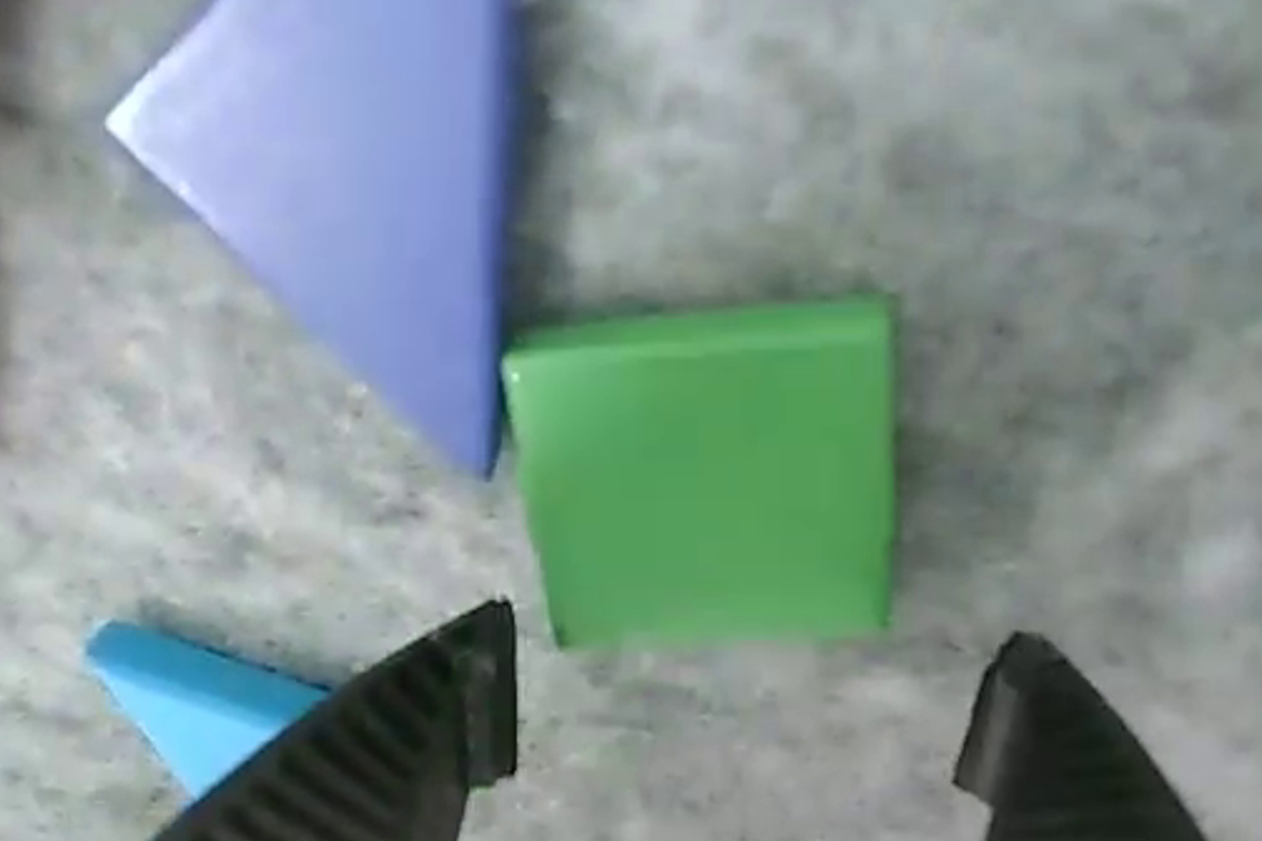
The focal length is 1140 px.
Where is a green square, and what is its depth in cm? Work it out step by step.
Pixel: (703, 468)
Edges: (522, 497), (894, 462)
Span in pixels = √((894 − 522)² + (497 − 462)²) = 374 px
Real span ≈ 3.4 cm
Distance = focal length × real span / span in pixels = 1140 × 3.4 / 374 = 10.4 cm
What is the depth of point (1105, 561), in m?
0.117
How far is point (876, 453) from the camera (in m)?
0.102
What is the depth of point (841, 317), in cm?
9.8
